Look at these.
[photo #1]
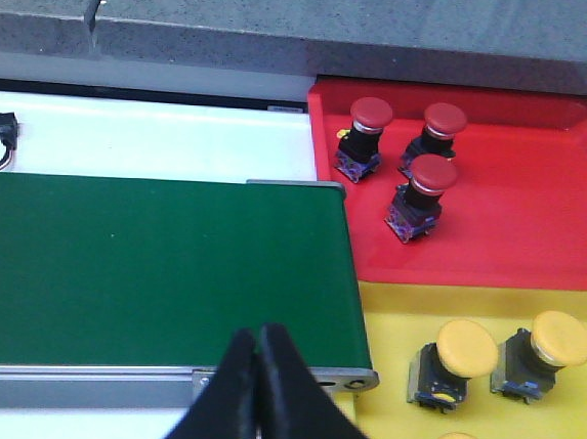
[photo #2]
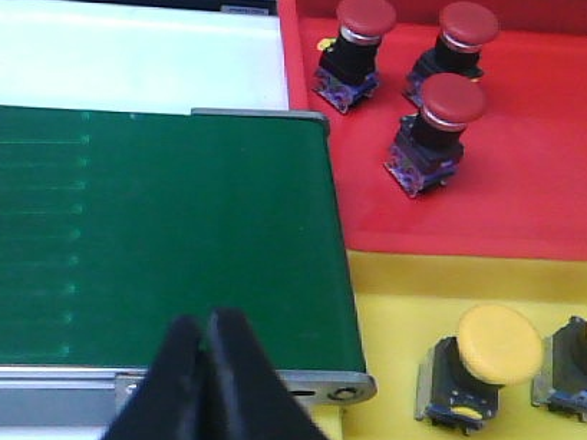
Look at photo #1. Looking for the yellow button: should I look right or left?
right
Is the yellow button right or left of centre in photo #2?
right
